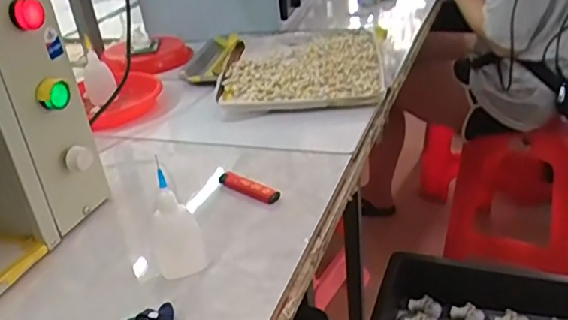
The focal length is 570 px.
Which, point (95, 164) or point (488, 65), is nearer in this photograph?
point (95, 164)

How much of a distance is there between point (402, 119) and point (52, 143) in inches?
48.75

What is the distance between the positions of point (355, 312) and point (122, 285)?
771mm

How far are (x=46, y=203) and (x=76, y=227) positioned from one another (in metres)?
0.056

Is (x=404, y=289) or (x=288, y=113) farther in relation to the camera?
(x=404, y=289)

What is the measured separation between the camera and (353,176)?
64.6 centimetres

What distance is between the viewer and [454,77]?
4.494 ft

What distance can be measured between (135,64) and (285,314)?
27.56 inches

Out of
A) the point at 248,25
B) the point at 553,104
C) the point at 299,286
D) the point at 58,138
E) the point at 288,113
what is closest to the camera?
the point at 299,286

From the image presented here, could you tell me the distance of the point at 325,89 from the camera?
0.808 meters

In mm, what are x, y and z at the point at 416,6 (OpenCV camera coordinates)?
(332, -384, 1416)

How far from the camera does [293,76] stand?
0.844m

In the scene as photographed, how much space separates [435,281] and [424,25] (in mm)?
625

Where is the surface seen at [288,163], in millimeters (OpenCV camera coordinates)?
(5, 4, 665)

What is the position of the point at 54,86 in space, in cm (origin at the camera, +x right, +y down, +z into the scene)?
(-22.0, -7.0, 54.2)

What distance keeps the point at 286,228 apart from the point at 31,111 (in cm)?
26.7

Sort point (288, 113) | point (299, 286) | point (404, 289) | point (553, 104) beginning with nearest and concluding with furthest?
point (299, 286)
point (288, 113)
point (404, 289)
point (553, 104)

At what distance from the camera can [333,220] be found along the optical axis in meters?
0.578

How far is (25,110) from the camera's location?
0.526 m

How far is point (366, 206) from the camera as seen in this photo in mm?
1857

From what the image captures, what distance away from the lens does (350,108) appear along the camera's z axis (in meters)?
0.761

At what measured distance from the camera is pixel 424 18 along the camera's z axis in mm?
1318

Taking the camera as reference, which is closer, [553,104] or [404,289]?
[404,289]
